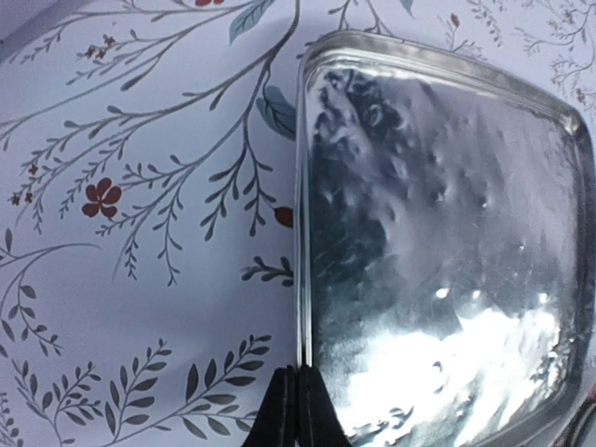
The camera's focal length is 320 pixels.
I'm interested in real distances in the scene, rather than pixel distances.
I'd like to know the distance between pixel (100,172) and pixel (286,407).
=> 9.5 centimeters.
Is pixel (286,407) nearer to the camera than the metal lid at (438,242), or the other way round?
=> Pixel (286,407).
Check whether the distance from the camera to pixel (480,418) exceeds 7 centimeters.
=> Yes.
